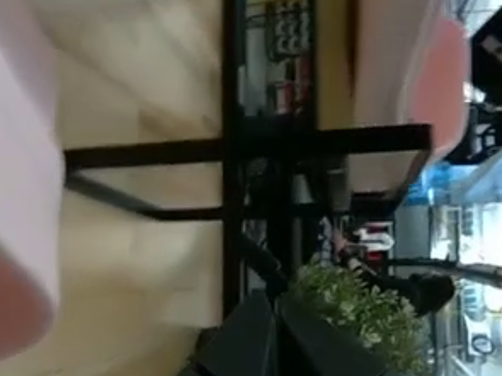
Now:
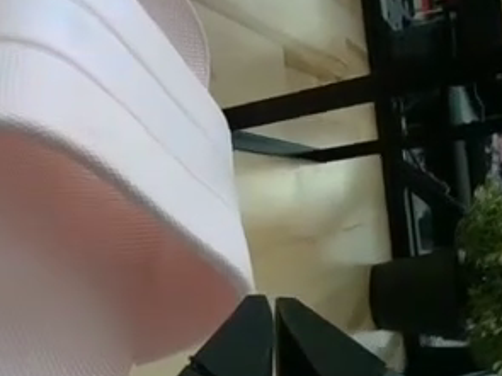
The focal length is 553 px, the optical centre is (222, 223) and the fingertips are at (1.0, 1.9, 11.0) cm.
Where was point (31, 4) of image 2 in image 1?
out of view
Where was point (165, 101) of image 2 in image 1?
out of view
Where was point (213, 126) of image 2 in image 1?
[46, 155]
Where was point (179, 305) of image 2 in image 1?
out of view
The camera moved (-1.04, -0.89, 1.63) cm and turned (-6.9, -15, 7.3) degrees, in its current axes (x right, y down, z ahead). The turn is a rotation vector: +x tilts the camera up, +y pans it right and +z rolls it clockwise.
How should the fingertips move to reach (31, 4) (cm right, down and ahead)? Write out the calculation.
Same point in image 1: out of view, so can't triangulate
Estimated depth ≈ 11.6 cm
Right of the camera = (x − centre x) × depth ÷ focal length = (31 − 222) × 11.6 ÷ 553 = -4.0 cm
Down from the camera = (y − centre y) × depth ÷ focal length = (4 − 223) × 11.6 ÷ 553 = -4.6 cm
Offset = (right, down, depth) − fingertips = (-4.0, -4.6, 11.6) − (1.0, 1.9, 11.0) = (-5.0, -6.5, 0.6) cm
Between the fingers? no
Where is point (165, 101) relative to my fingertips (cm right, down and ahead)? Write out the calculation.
Same point in image 1: out of view, so can't triangulate
Estimated depth ≈ 14.2 cm
Right of the camera = (x − centre x) × depth ÷ focal length = (165 − 222) × 14.2 ÷ 553 = -1.5 cm
Down from the camera = (y − centre y) × depth ÷ focal length = (101 − 223) × 14.2 ÷ 553 = -3.1 cm
Offset = (right, down, depth) − fingertips = (-1.5, -3.1, 14.2) − (1.0, 1.9, 11.0) = (-2.5, -5.0, 3.2) cm
Between the fingers? no
